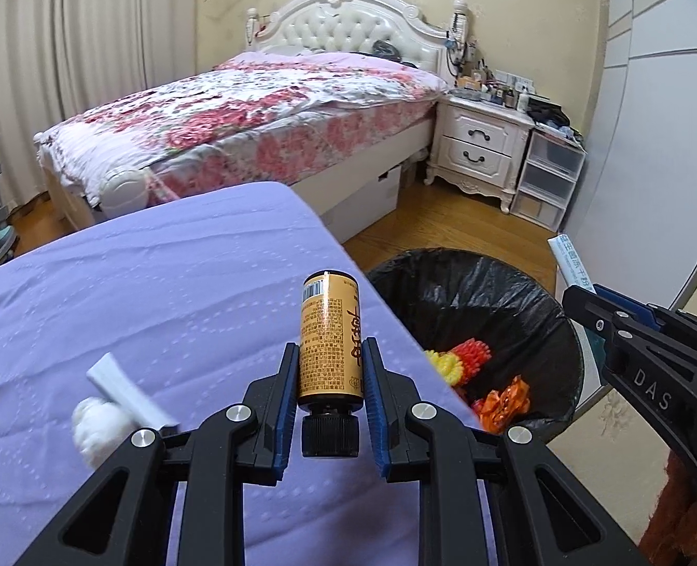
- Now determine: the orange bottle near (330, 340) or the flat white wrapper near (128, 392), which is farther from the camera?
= flat white wrapper
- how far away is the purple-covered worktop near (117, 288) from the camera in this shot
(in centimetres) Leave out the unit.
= 22.3
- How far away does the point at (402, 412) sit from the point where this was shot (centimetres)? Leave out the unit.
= 8.2
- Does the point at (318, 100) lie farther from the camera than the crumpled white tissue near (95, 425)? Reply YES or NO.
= YES.
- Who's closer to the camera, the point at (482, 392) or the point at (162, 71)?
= point at (482, 392)
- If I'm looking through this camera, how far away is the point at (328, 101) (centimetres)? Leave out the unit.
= 84.7
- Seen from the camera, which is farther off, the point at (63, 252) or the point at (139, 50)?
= point at (139, 50)
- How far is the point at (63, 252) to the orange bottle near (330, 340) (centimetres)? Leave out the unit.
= 35.2
